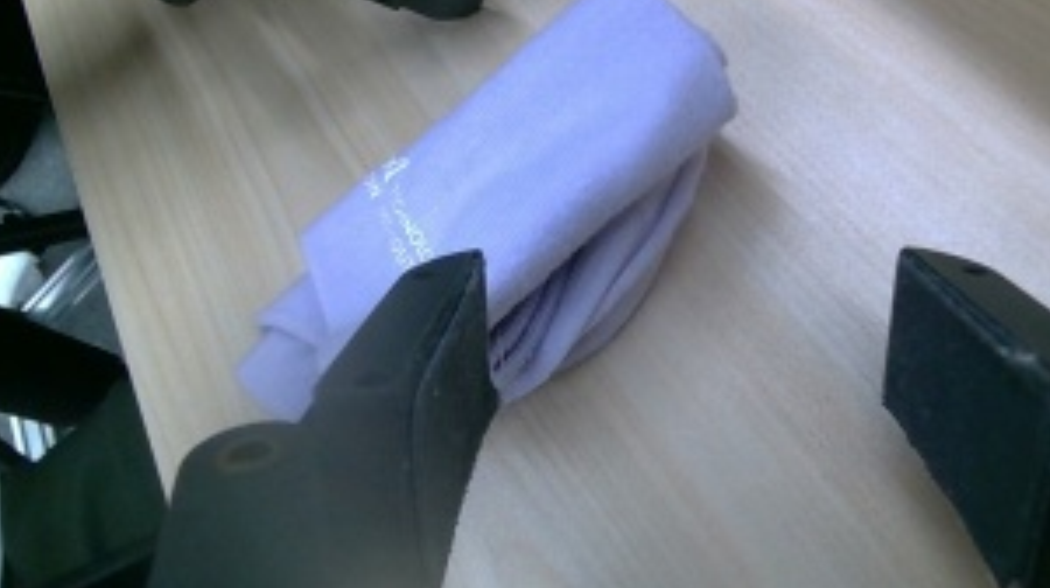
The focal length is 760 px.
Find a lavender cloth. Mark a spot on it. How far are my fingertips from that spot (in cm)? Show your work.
Where the fingertips would meet: pixel (681, 302), depth: about 11.2 cm
Lavender cloth: pixel (547, 180), depth: about 12.8 cm
Ahead = object depth - fingertip depth = 12.8 - 11.2 = 1.6 cm
Right of the fingertips: about -2.1 cm
Down from the fingertips: about -2.0 cm
Total distance = sqrt(ahead^2 + right^2 + down^2) = sqrt(1.6^2 + (-2.1)^2 + (-2.0)^2) = 3.3 cm
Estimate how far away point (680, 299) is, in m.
0.146
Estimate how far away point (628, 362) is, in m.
0.146
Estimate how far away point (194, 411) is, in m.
0.188
